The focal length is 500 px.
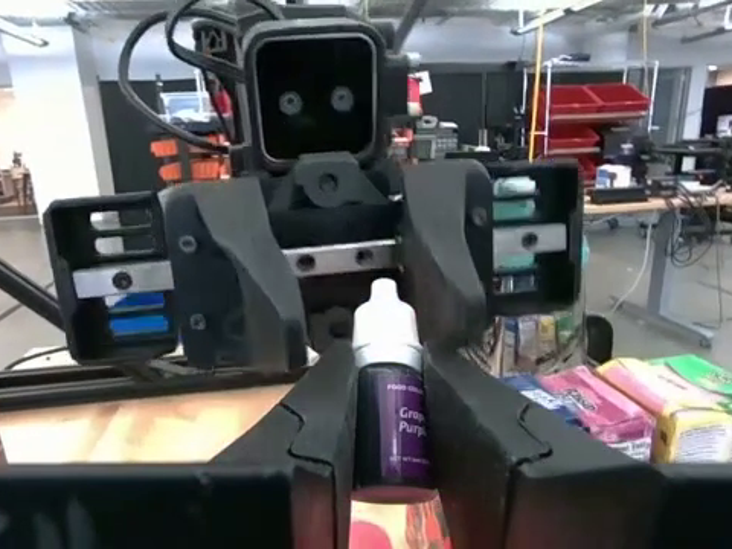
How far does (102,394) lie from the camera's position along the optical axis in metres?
0.555

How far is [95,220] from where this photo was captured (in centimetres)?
16.4

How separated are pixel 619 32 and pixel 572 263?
18.770 ft

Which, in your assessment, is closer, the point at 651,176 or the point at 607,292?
the point at 651,176

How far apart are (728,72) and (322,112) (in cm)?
608.8

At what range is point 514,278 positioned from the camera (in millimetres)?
193

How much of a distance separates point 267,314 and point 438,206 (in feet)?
0.216

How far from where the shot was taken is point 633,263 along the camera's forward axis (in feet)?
12.935

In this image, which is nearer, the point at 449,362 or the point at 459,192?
the point at 449,362

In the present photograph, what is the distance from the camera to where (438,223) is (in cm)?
14.6

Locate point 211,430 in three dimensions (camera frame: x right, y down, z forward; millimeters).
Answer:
(-162, 163, 502)

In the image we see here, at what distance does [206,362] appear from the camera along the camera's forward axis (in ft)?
0.509

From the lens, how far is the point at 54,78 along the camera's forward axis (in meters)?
4.606

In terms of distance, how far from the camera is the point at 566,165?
182mm

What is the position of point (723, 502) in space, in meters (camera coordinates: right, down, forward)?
(0.025, 0.016, 0.036)

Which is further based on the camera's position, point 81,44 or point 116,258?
point 81,44

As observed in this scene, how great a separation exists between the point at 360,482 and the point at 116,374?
0.582 m

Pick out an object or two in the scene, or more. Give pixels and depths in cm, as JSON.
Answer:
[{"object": "small bottle", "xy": [391, 412], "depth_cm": 9.6}]
